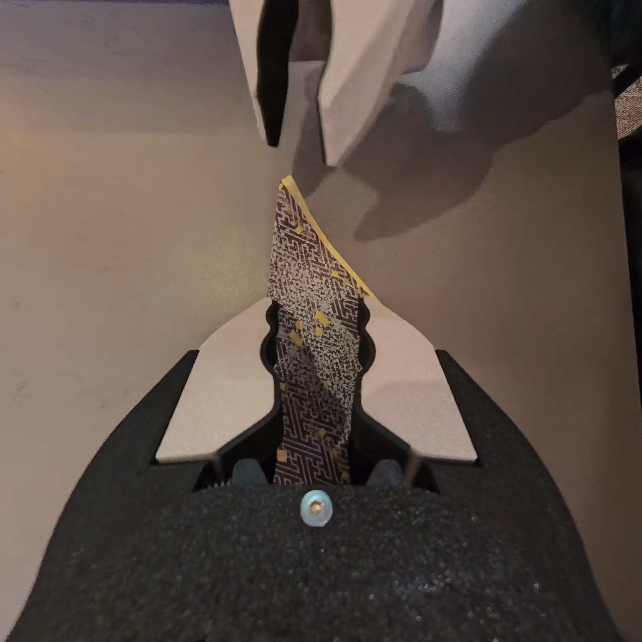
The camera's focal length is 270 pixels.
range to the patterned paper @ (305,264):
14.8 centimeters
more remote of point (373,147) and point (436,441):
point (373,147)
point (9,380) z distance from camera:
14.2 centimeters
which farther point (180,429) vs point (337,419):
point (337,419)
